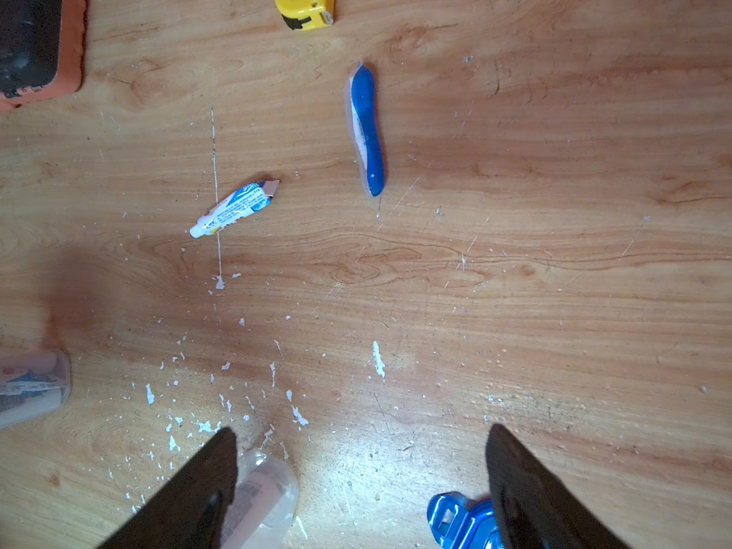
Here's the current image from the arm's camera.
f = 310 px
the depth at the toothpaste tube at column 235, row 209? (Unit: inches) Leave out the unit. Answer: 11.3
Estimate the distance between the camera and the spot at pixel column 209, row 396. (Unit: inches) Leave out the unit. Answer: 12.1
Say the depth of the blue toothbrush at column 366, row 128. (Unit: inches) Leave out the unit. Answer: 10.2
Is the spot at pixel column 479, row 242 at less than 20 in from the camera? Reply YES or NO. Answer: YES
How far does the camera sit from the spot at pixel column 718, row 109? (Unit: inches) Leave out the unit. Answer: 8.1
Please report the distance between the lens and the spot at pixel column 358, row 66. (Unit: inches) Leave out the unit. Answer: 10.8
